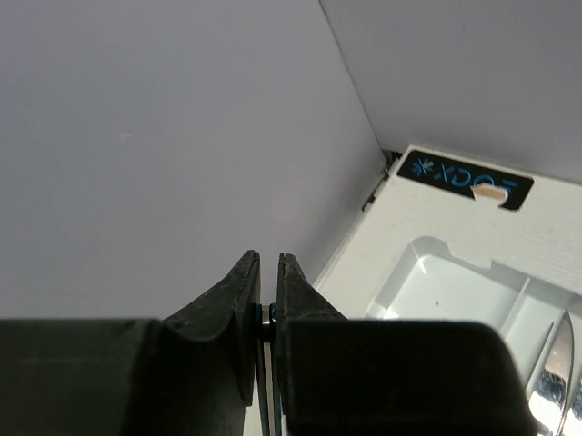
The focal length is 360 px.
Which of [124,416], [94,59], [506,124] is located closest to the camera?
[124,416]

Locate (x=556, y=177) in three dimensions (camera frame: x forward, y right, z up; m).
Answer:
(0.279, 0.215, 0.035)

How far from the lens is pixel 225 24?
0.220m

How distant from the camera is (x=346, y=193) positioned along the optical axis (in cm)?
37.8

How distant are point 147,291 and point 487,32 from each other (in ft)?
0.895

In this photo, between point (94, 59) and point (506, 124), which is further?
point (506, 124)

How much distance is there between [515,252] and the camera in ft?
0.878

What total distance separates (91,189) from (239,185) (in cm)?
10.6

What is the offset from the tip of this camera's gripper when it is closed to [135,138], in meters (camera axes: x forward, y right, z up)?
(0.055, -0.080, 0.065)

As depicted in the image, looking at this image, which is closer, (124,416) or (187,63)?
(124,416)

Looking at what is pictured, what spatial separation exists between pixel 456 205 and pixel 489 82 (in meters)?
0.105

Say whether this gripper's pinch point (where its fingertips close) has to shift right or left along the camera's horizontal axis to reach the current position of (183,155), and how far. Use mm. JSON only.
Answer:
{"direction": "left", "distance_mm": 60}

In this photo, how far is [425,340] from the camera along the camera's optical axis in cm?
3.3

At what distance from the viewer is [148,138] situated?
0.690 feet

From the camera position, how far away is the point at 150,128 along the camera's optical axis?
20.9cm

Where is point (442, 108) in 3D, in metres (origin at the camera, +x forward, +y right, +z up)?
(0.290, 0.130, 0.093)

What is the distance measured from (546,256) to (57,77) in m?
0.326

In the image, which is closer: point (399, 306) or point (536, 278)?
point (536, 278)

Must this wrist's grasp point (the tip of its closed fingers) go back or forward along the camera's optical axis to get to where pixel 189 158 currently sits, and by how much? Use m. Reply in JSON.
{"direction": "forward", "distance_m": 0.084}

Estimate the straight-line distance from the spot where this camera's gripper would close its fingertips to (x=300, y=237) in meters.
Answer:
0.200

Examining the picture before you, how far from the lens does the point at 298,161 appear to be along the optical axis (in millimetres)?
310

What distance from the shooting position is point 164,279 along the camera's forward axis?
0.252 meters

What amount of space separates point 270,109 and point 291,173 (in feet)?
0.201

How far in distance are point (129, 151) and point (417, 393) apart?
209 mm

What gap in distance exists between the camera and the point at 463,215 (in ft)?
0.984

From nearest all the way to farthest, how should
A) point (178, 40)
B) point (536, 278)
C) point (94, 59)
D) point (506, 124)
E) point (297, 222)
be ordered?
point (94, 59) < point (178, 40) < point (536, 278) < point (506, 124) < point (297, 222)

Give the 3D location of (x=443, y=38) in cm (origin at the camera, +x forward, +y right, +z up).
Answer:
(23.4, 10.5, 12.1)
